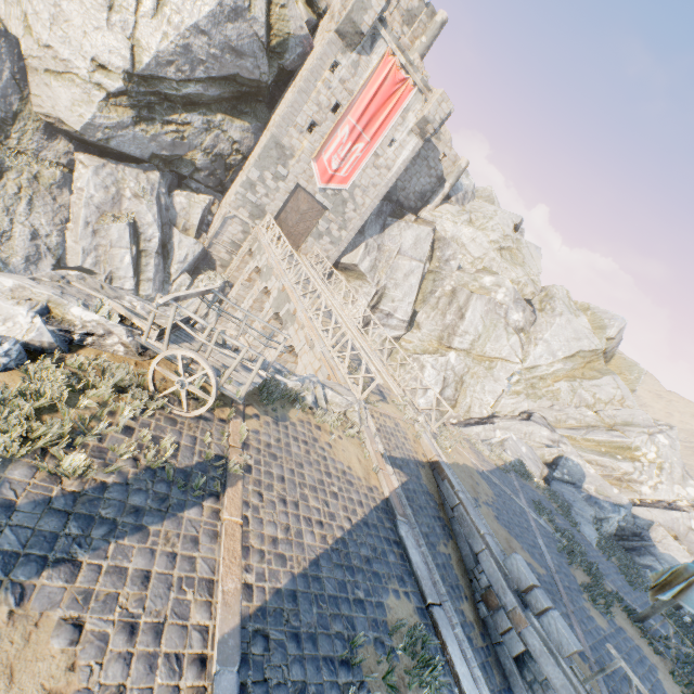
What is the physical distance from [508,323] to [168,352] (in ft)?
93.5

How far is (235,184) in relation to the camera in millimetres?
23547

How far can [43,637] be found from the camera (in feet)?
9.98

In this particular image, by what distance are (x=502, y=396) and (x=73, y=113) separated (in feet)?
104

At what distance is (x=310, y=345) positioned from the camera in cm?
1433

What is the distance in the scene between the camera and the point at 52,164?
59.8 ft

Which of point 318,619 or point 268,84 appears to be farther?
point 268,84

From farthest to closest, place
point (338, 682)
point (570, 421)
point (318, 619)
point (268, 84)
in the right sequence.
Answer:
point (570, 421) > point (268, 84) > point (318, 619) > point (338, 682)

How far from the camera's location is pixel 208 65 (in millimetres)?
19000

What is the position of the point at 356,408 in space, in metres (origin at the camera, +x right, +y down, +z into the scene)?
(0.28, 1.84, 10.42)

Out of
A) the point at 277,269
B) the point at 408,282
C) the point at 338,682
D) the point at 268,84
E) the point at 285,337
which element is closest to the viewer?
the point at 338,682

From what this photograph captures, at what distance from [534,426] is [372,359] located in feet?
49.3

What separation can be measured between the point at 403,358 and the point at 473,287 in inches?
352

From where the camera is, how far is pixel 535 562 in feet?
35.6

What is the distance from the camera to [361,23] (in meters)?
19.8

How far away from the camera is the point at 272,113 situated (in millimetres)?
23359

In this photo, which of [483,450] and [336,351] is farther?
[483,450]

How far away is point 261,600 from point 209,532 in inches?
43.3

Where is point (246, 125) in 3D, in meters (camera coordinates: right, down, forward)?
(-6.43, -14.22, 22.25)

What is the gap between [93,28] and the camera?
16.6 m

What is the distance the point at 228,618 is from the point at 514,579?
25.5 ft

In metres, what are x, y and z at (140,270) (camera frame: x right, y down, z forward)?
(-12.52, -4.63, 21.03)

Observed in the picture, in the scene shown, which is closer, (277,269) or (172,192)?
(277,269)
